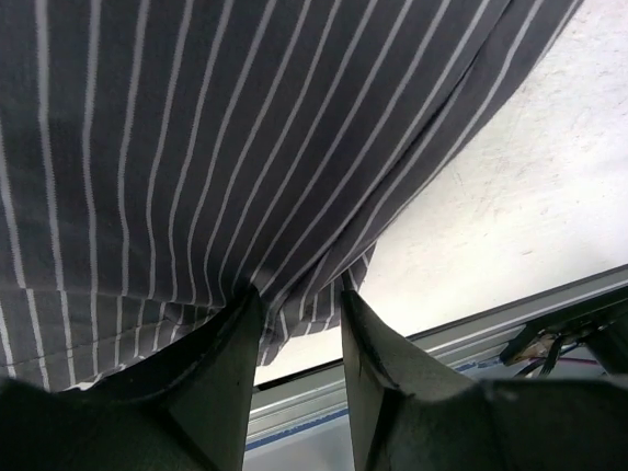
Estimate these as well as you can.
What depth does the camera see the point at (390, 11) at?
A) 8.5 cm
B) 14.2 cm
A)
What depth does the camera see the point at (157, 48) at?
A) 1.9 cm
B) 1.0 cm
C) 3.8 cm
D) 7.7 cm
D)
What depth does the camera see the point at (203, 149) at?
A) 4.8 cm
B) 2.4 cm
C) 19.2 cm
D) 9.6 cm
D)
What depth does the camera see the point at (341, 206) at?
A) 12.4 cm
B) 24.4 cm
A)
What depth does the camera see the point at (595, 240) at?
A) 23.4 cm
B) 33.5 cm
A)
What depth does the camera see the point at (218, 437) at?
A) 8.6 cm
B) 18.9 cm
A)
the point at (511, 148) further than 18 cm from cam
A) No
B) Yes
A)
